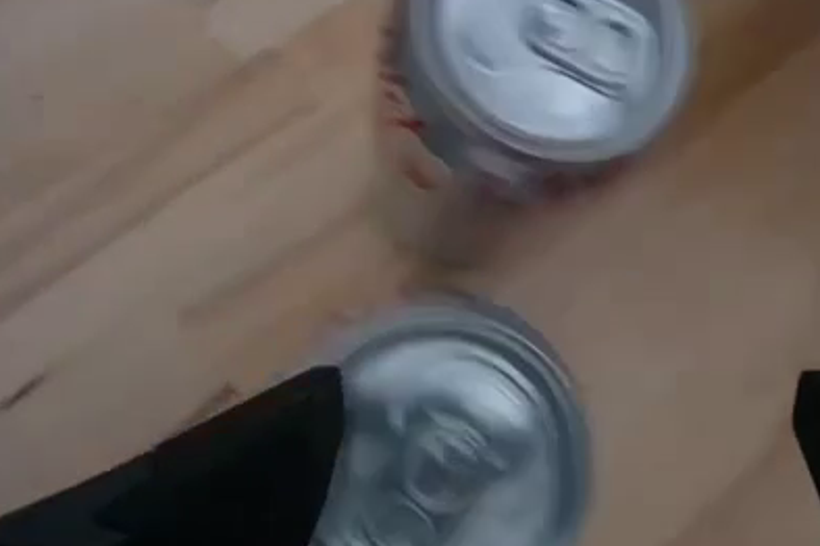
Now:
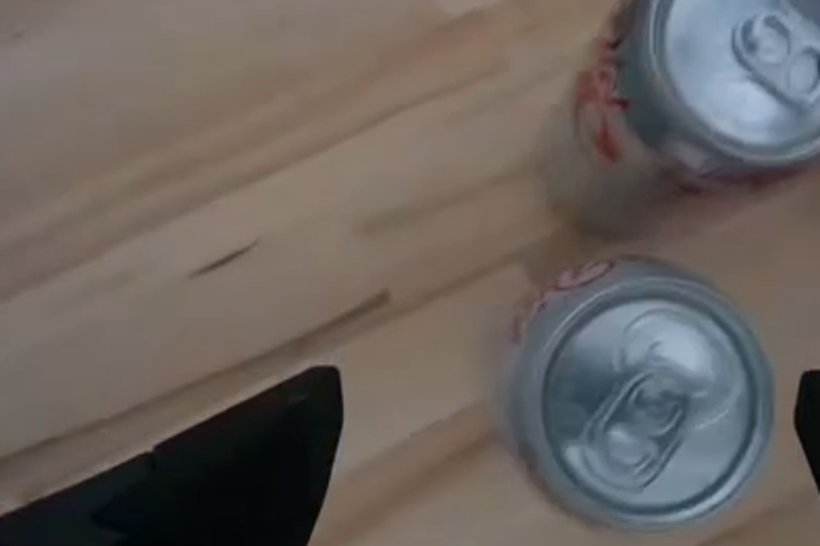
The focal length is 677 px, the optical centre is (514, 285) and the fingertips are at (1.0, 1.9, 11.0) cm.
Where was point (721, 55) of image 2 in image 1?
[512, 48]
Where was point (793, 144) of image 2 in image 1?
[619, 131]
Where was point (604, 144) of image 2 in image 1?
[414, 173]
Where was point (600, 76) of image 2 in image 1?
[388, 97]
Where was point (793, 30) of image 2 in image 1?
[586, 4]
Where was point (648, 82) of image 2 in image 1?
[434, 93]
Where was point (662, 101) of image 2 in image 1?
[454, 113]
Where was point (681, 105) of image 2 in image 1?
[476, 113]
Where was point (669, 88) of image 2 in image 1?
[458, 98]
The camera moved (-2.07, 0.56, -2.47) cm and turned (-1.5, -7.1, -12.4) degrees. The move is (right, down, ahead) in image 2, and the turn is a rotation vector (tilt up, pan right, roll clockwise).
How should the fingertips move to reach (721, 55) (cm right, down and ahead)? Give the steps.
Same point in image 1: (512, 48)
Lens distortion: small
Without the rotation = (512, 48) rotated by (1.5, 7.1, 12.4) degrees = (650, 39)
Disparity in x = 650 - 721 = -71 px
Pixels from centre = 650 - 514 = 136 px
Depth = (focal length × move right - pixels from centre × move ahead) / disparity = (677 × (-2.07) - 136 × (-2.47)) / (-71) = (-1401.39 - (-335.92)) / (-71) = -1065.47 / (-71) = 15.0 cm
Right of the camera = (x - centre x) × depth / focal length = (721 - 514) × 15.0 / 677 = 4.6 cm
Down from the camera = (y - centre y) × depth / focal length = (55 - 285) × 15.0 / 677 = -5.1 cm
From the fingertips = (right, down, depth) - fingertips = (4.6, -5.1, 15.0) - (1.0, 1.9, 11.0) = (3.6, -7.0, 4.0) cm
Between the fingers? no
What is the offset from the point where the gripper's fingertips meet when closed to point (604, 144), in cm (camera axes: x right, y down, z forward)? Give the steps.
Same point in image 1: (414, 173)
Lens distortion: small
Without the rotation = (414, 173) rotated by (1.5, 7.1, 12.4) degrees = (526, 146)
Disparity in x = 526 - 604 = -78 px
Pixels from centre = 526 - 514 = 12 px
Depth = (focal length × move right - pixels from centre × move ahead) / disparity = (677 × (-2.07) - 12 × (-2.47)) / (-78) = (-1401.39 - (-29.64)) / (-78) = -1371.75 / (-78) = 17.6 cm
Right of the camera = (x - centre x) × depth / focal length = (604 - 514) × 17.6 / 677 = 2.3 cm
Down from the camera = (y - centre y) × depth / focal length = (144 - 285) × 17.6 / 677 = -3.7 cm
From the fingertips = (right, down, depth) - fingertips = (2.3, -3.7, 17.6) - (1.0, 1.9, 11.0) = (1.3, -5.6, 6.6) cm
Between the fingers? no
